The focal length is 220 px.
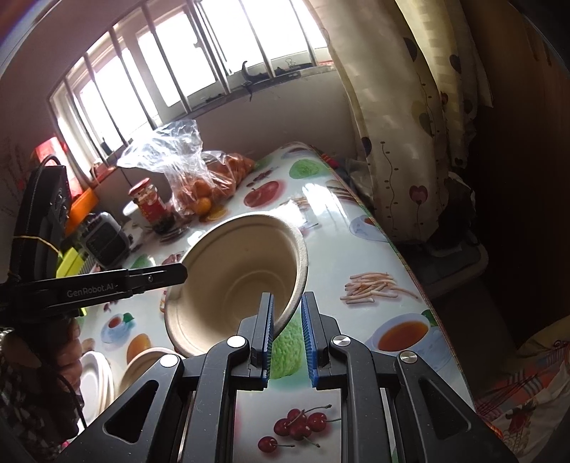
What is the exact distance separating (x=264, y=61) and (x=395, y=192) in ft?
1.722

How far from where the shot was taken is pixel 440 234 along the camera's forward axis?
1.664 ft

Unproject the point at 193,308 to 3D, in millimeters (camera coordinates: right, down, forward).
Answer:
(-80, 58, 175)

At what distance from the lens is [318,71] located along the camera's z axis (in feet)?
1.663

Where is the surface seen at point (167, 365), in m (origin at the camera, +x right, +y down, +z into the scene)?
(-0.041, 0.043, 0.061)

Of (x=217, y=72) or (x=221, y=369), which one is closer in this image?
(x=221, y=369)

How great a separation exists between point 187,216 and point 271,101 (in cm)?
41.2

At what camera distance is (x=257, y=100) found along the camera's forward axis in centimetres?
55.0

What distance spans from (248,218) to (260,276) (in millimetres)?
54

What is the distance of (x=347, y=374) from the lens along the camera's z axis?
6.1cm

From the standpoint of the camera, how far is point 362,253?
0.249m

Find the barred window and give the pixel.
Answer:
(200, 61)

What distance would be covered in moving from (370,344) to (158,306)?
12.35 inches

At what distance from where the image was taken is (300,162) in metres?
0.471

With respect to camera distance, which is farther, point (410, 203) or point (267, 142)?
point (267, 142)

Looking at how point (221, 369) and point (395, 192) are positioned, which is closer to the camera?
point (221, 369)

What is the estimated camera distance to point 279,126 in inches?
23.81

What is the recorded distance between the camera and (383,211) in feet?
1.465
